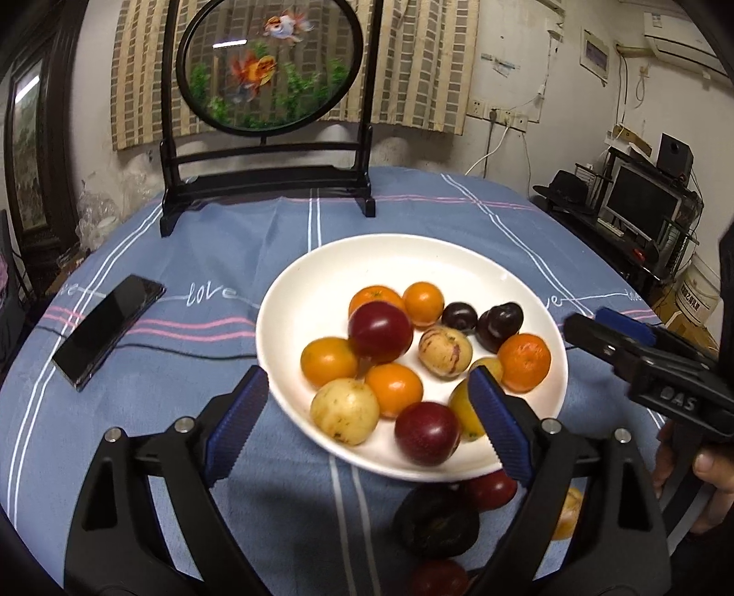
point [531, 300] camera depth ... 24.7 centimeters
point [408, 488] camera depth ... 14.0 centimeters
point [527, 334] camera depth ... 18.9 centimeters
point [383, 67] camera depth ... 75.7 centimeters
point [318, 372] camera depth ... 16.5 centimeters
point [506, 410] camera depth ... 7.9 centimeters
